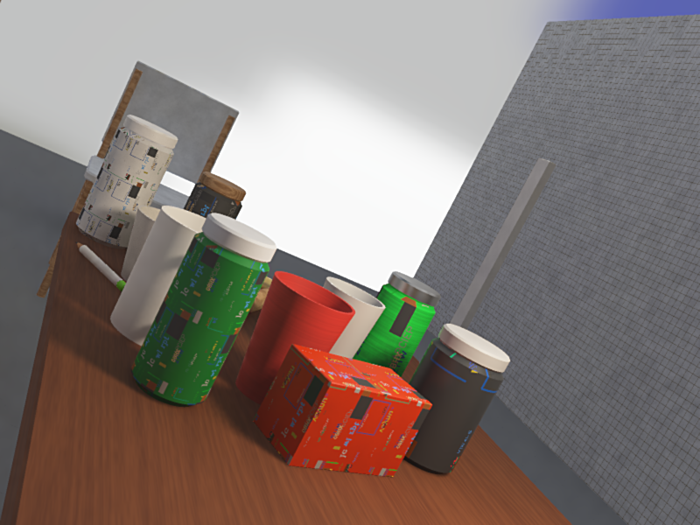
Q1. Guess how far the box at pixel (x=339, y=414) is from the lens. Answer in a sentence.
A1. It's roughly 0.559 metres from the lens.

Q2. I'm wondering how far the box at pixel (x=339, y=414) is from the jar at pixel (x=399, y=323). Answer in a sentence.
A2. They're about 0.234 metres apart.

Q3. i need the depth for the cup at pixel (x=289, y=327)
Answer in a sentence.
A3. I'd estimate 0.619 metres.

Q4. How far back from the lens is the point at (x=358, y=363)? Tell me briefly.
A4. Looks like 0.625 metres.

Q5. Please identify which of the point at (x=409, y=369) and the point at (x=114, y=278) is nearest the camera. Tell me briefly.
A5. The point at (x=114, y=278), I think.

